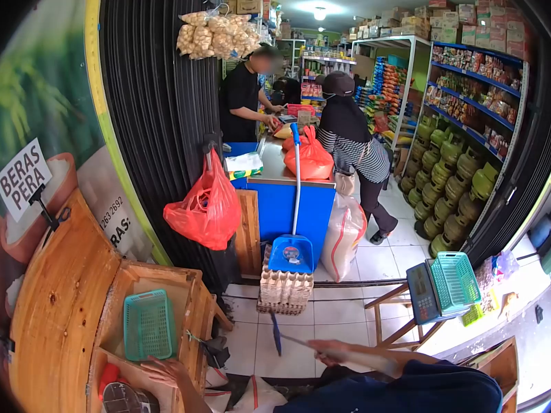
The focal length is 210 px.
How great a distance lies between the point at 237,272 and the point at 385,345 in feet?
3.828

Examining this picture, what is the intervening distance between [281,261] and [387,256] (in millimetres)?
1084

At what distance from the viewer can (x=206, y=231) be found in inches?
33.29

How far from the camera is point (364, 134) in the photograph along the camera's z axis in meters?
1.183

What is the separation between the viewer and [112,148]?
2.244ft

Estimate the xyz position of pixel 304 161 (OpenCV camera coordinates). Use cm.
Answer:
(14.9, -23.1, 107.5)

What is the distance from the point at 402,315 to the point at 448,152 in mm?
1471

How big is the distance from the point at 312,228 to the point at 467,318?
1562 mm

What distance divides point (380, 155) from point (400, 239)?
98.9cm

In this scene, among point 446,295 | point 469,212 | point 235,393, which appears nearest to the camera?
point 446,295

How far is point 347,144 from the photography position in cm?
122.2

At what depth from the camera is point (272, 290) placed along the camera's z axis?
1.168m

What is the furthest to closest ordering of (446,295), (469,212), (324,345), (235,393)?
(469,212) → (235,393) → (446,295) → (324,345)

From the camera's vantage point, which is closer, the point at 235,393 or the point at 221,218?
the point at 221,218

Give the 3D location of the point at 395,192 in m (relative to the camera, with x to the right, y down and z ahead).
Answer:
(1.539, -0.197, 2.412)

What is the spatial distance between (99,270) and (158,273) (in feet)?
0.923

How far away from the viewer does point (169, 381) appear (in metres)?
0.432

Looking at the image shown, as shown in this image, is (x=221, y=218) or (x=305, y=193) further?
(x=305, y=193)

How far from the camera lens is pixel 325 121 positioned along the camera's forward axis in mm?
1187

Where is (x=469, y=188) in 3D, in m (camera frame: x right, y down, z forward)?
(1.648, -0.173, 1.236)

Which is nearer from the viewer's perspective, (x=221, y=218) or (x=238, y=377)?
(x=221, y=218)

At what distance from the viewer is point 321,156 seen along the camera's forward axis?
105.5 centimetres

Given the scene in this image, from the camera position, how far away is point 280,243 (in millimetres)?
1286
